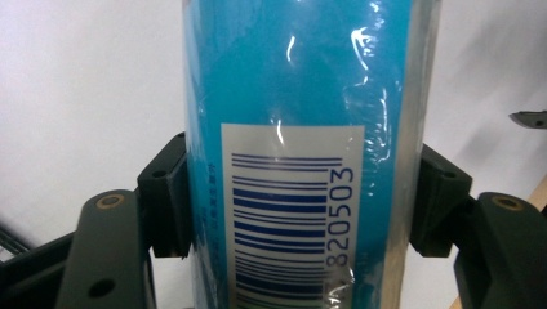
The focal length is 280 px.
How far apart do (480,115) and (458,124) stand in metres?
0.018

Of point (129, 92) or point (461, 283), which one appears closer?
point (461, 283)

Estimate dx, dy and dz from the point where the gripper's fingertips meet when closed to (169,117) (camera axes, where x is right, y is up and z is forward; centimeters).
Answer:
(-7.7, 2.6, 6.9)

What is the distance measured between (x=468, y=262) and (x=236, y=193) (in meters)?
0.062

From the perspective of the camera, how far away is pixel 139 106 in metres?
0.179

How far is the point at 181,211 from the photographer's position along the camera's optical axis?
80mm

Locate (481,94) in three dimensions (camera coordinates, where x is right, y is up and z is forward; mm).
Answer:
(148, 43, 197)

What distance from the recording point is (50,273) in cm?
6.3

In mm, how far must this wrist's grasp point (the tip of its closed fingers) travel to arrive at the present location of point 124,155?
124

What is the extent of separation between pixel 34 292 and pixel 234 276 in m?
0.044

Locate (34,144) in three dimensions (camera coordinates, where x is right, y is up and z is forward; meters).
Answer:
(-0.148, 0.006, 0.172)

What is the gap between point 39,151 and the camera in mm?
172

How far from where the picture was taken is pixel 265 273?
0.065 metres

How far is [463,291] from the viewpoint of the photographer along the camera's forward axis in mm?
70

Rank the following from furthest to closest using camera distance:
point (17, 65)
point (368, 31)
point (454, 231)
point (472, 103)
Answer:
point (472, 103)
point (17, 65)
point (454, 231)
point (368, 31)

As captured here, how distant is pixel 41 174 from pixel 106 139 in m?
0.044

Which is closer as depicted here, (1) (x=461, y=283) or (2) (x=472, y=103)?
(1) (x=461, y=283)

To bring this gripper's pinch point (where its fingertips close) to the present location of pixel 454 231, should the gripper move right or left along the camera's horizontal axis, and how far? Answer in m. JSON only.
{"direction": "right", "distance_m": 0.042}

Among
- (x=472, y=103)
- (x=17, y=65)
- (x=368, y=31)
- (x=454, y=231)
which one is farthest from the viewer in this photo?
(x=472, y=103)

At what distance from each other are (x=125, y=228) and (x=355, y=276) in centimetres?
5.3

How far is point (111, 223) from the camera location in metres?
0.063

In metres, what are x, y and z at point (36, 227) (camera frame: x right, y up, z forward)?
(-0.146, -0.045, 0.171)

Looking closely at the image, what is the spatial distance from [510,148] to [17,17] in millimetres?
340

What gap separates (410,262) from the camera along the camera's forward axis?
19.2 centimetres

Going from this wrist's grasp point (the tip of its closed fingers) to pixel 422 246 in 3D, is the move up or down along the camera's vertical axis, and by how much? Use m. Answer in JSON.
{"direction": "down", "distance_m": 0.025}

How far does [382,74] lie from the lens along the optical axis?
0.055 meters

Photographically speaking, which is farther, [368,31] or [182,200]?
[182,200]
